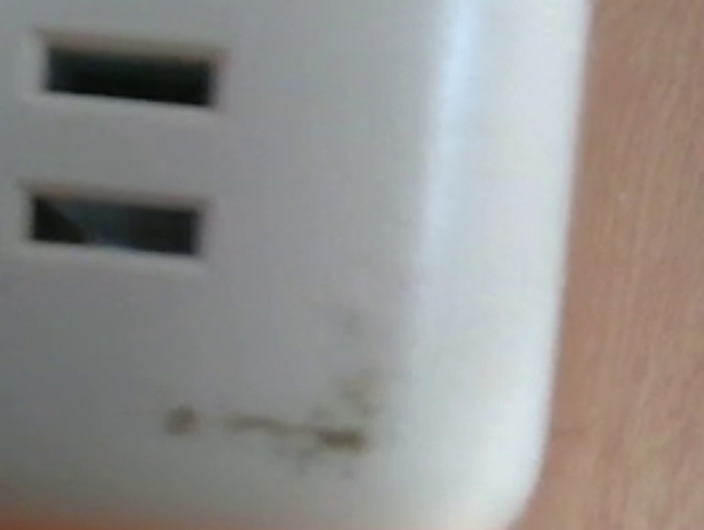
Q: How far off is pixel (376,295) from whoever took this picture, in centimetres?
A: 4.6cm.
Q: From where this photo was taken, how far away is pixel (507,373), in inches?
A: Estimated at 1.9in.
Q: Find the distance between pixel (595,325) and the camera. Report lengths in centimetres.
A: Around 36.3cm.
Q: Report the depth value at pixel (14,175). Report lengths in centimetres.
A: Estimated at 4.4cm.
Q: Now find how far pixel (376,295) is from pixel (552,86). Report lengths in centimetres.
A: Around 1.3cm, point to point.
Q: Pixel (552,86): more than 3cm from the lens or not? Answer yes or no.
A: Yes.
